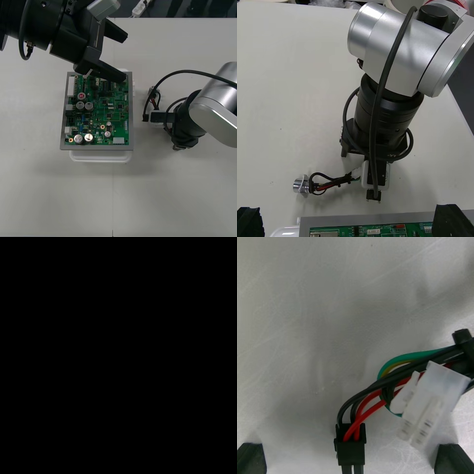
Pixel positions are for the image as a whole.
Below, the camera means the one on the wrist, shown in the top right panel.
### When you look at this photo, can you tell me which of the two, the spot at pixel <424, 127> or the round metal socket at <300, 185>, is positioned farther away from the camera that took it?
The spot at pixel <424, 127>.

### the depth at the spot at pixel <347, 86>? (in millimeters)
528 millimeters.

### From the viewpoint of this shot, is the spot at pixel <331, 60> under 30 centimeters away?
No.

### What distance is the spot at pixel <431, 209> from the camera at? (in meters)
0.365 meters.

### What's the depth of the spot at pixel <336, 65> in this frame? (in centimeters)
57.3 centimeters.

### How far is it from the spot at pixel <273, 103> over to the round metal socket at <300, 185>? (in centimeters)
22.2 centimeters.

